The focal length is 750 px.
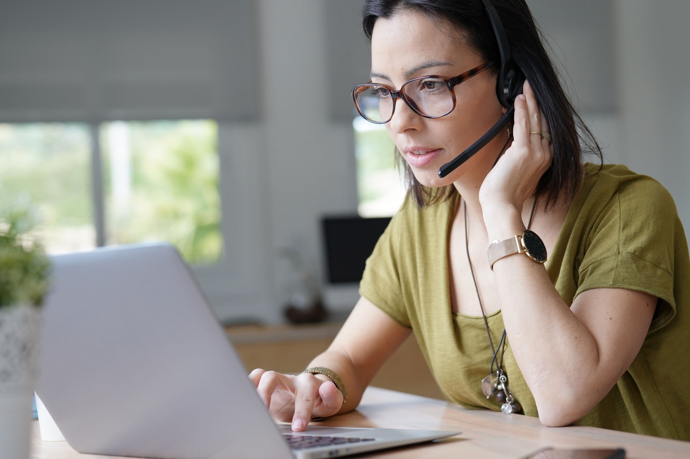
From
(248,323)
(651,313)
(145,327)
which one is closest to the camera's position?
(145,327)

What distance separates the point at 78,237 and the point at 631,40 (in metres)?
3.40

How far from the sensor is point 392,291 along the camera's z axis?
133 centimetres

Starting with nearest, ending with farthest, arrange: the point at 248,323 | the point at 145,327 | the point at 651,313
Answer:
the point at 145,327 < the point at 651,313 < the point at 248,323

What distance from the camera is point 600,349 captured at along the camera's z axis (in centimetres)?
93

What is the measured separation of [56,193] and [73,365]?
3.52 m

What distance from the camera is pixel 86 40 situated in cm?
388

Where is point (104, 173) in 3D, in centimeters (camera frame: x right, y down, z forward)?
(-128, -30, 401)

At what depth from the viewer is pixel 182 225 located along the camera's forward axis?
412cm

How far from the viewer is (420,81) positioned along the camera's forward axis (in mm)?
1158

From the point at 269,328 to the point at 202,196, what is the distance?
1.06m

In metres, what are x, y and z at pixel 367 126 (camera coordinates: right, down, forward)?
(0.13, -0.58, 4.22)

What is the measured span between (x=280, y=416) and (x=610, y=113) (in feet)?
13.1

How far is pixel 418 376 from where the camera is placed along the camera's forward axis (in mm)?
3226

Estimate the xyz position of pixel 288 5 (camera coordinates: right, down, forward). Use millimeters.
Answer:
(-314, -1234, 4122)

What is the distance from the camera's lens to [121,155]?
402 centimetres

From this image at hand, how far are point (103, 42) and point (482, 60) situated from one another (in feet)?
10.4

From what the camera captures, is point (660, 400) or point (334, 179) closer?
point (660, 400)

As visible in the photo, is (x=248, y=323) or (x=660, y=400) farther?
(x=248, y=323)

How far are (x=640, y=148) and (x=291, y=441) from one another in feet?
13.8

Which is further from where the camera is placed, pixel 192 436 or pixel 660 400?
pixel 660 400

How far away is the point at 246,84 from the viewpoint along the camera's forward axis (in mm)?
4038

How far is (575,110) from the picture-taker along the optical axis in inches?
48.6
